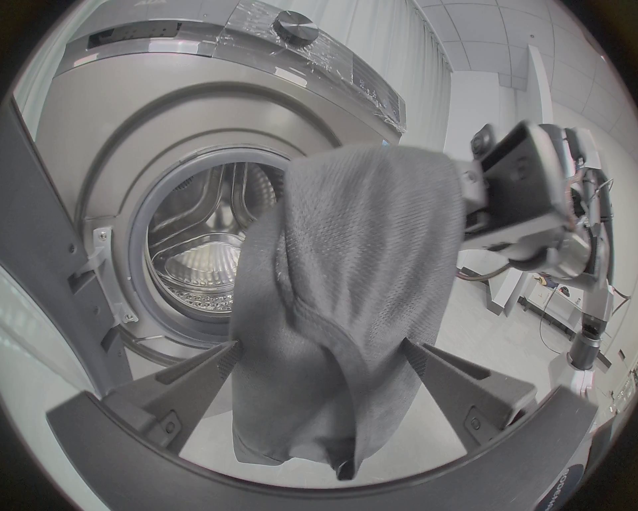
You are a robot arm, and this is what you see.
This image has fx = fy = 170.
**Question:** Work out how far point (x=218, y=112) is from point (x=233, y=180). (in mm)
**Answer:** Roughly 301 mm

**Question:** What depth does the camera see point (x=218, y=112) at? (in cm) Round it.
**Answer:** Roughly 14 cm

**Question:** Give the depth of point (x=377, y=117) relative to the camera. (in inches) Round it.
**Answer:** Roughly 10 in

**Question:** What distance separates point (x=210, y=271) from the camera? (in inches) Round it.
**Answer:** Roughly 19 in

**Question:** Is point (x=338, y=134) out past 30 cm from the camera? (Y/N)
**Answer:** N

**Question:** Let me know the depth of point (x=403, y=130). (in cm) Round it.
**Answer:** Roughly 30 cm

